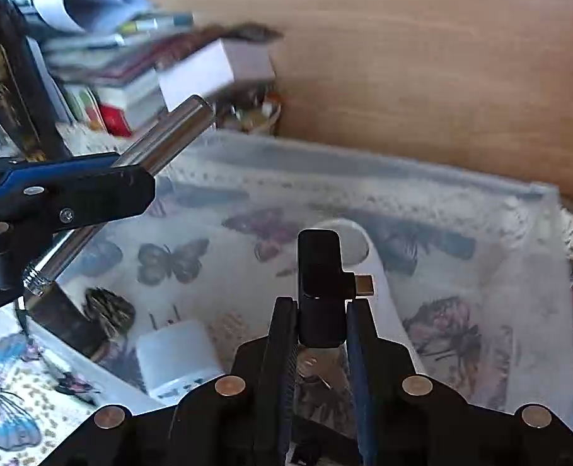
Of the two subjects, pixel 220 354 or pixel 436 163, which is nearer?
pixel 220 354

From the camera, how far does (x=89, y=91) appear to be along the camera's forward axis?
28.2 cm

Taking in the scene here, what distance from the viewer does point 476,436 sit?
62mm

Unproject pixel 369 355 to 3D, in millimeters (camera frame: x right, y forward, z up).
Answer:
(20, 91, -30)

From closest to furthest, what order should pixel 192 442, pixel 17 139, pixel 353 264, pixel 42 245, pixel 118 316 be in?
1. pixel 192 442
2. pixel 42 245
3. pixel 353 264
4. pixel 118 316
5. pixel 17 139

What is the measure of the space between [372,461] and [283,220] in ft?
0.697

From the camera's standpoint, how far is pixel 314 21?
28.3cm

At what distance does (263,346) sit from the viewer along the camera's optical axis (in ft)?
0.323

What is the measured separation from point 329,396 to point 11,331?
21.9cm

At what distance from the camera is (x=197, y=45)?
0.271 meters

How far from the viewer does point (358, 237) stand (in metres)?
0.203

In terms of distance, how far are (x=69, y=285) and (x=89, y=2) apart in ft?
0.781

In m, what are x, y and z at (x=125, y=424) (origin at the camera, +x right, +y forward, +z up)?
(-0.034, 0.070, -0.040)

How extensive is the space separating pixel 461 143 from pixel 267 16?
0.647 ft

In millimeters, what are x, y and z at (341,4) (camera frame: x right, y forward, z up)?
(40, 264, 177)

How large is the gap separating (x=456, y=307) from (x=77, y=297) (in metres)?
0.239

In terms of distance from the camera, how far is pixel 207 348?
164 mm

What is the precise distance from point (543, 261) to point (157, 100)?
305 millimetres

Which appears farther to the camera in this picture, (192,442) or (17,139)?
(17,139)

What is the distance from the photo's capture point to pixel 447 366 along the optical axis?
180 mm

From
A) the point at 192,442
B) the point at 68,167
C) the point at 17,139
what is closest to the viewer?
the point at 192,442

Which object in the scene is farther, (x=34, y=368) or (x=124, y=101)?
(x=124, y=101)

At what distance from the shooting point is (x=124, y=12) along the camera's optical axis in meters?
0.301
